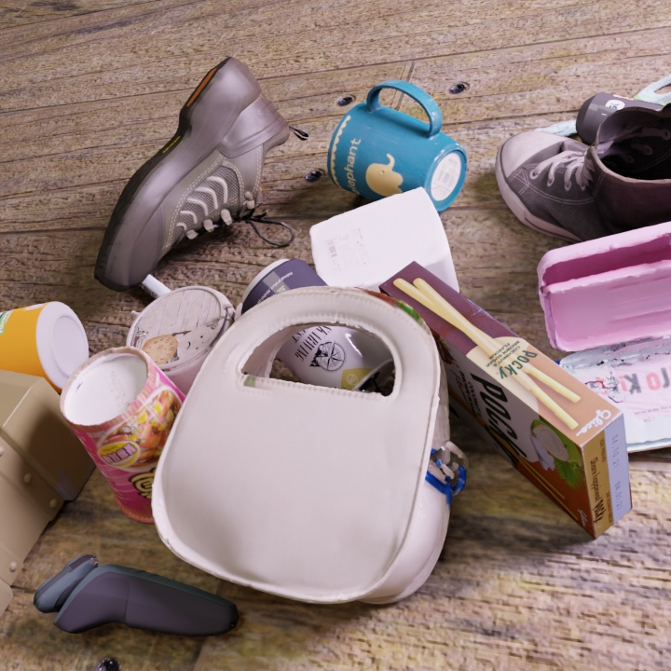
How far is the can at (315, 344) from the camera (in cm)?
63.3
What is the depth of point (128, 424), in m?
0.58
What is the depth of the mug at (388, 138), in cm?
75.1
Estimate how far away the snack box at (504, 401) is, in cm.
55.1
